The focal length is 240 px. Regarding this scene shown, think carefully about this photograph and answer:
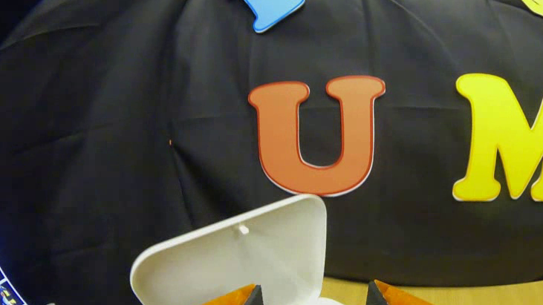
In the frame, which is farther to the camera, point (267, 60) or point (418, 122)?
point (267, 60)

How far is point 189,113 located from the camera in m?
0.65

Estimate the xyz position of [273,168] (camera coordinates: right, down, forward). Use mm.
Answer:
(3, 41, 551)

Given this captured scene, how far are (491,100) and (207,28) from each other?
2.480 ft

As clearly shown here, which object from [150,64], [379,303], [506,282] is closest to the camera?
[379,303]

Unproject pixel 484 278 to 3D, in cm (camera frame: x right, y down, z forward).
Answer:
(53.1, 34.5, 33.5)

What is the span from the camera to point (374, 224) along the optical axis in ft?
1.49

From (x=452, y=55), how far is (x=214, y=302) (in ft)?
1.85

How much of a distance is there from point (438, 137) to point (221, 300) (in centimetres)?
46.4

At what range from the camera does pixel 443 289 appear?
1.338 ft

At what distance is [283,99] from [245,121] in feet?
0.37

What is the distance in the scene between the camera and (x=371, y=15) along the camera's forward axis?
0.42 meters

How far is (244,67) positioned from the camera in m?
0.57

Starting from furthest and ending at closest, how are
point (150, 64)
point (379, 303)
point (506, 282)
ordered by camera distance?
point (150, 64)
point (506, 282)
point (379, 303)

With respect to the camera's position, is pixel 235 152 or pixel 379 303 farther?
pixel 235 152

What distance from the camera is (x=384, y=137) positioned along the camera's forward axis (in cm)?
43.3

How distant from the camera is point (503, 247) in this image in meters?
0.30

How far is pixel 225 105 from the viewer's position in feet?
1.96

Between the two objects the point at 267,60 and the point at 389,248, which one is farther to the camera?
the point at 267,60

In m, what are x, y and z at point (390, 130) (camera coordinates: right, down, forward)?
(0.231, -0.057, 0.426)

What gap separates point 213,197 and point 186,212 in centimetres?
13.2

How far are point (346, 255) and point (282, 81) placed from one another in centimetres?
49.1

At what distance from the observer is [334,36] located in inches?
18.42
